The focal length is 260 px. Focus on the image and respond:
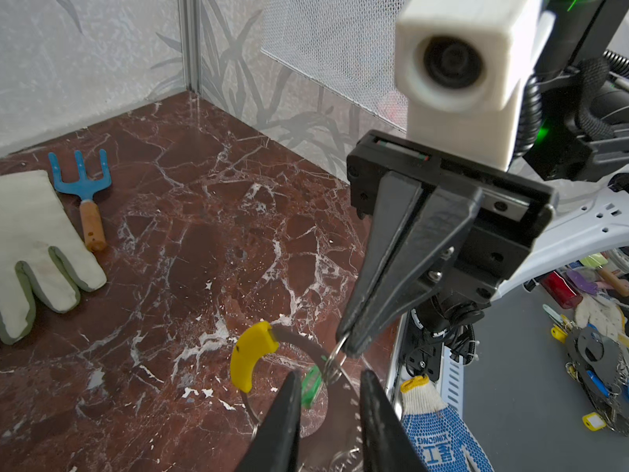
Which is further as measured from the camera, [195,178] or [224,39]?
[224,39]

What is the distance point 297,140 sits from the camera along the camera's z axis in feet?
2.479

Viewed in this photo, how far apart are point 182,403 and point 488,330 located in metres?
0.542

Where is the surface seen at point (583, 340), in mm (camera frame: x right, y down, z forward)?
(593, 214, 542)

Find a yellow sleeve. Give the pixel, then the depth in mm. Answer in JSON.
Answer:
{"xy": [250, 356], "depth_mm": 163}

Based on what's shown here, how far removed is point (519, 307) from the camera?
22.78 inches

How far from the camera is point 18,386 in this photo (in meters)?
0.305

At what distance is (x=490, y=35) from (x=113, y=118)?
0.727 meters

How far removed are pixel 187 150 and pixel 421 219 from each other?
1.971 feet

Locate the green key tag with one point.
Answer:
(311, 384)

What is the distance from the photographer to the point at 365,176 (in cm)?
14.6

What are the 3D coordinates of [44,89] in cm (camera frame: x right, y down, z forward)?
(-48.5, -24.8, 51.1)

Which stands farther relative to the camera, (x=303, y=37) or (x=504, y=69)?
(x=303, y=37)

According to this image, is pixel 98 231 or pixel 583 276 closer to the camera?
pixel 98 231

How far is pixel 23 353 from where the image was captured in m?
0.323

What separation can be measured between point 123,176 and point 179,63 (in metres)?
0.396

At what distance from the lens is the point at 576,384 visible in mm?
495

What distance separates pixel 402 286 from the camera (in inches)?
4.41

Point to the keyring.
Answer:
[299,340]

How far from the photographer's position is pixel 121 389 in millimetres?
324
